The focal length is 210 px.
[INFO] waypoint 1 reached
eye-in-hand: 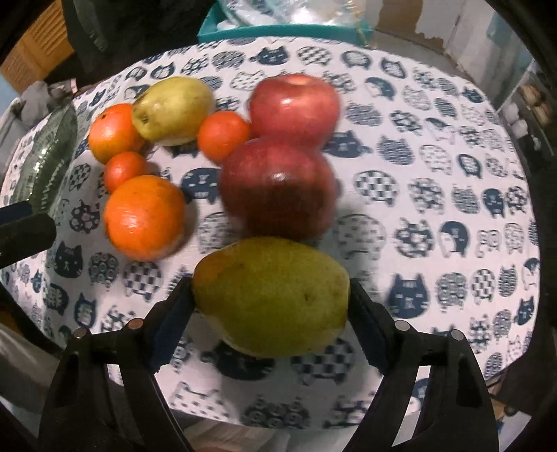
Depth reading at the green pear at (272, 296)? 8.4 centimeters
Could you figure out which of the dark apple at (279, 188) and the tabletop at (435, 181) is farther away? the tabletop
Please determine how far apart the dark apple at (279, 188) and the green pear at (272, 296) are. 5.2 centimeters
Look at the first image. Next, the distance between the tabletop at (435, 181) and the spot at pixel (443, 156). 4.0 centimeters
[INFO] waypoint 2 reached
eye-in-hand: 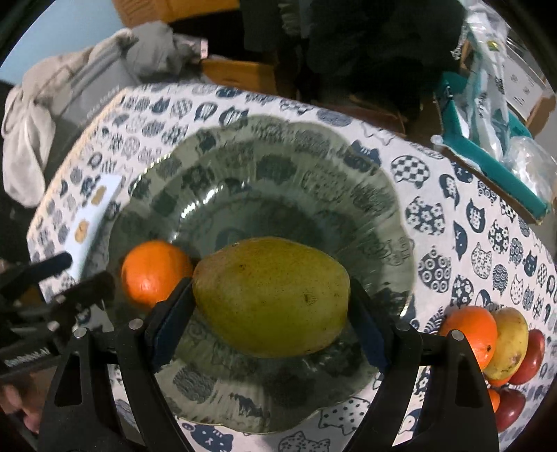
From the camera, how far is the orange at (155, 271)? 14.0 centimeters
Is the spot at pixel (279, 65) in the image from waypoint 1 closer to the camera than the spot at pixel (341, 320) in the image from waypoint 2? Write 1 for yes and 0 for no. 0
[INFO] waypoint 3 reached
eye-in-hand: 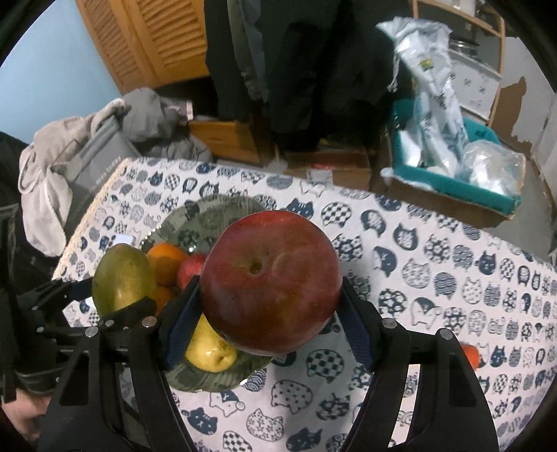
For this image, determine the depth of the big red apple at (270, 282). 8.2 centimeters
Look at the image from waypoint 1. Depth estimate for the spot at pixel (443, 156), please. 16.5 centimeters
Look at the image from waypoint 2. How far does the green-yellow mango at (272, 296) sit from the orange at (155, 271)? 10.2 centimeters
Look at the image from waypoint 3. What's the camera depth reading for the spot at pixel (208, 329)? 18.2 centimeters
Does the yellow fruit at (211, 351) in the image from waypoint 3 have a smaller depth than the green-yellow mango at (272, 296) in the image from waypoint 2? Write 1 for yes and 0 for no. 0
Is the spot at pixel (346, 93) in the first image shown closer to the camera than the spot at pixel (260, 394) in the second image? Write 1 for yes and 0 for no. 0
